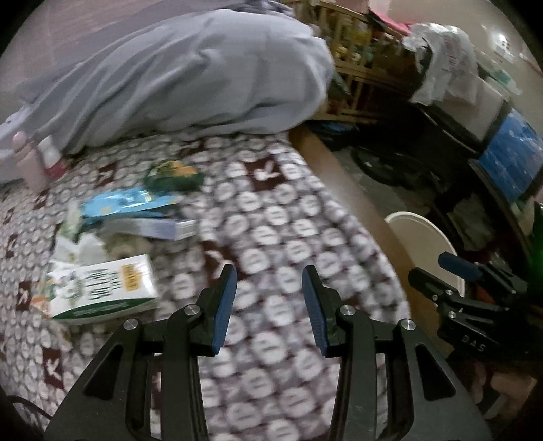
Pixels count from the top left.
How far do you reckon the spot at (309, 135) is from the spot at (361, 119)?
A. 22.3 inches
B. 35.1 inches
B
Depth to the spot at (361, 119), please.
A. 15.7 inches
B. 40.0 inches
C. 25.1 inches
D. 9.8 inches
B
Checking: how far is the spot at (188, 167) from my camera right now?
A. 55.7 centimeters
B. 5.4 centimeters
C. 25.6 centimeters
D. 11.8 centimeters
C
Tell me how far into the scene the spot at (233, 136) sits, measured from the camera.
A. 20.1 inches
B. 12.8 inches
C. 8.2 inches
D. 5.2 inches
B
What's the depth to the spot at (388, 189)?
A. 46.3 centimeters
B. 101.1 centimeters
B
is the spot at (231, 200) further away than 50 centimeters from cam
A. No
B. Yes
A
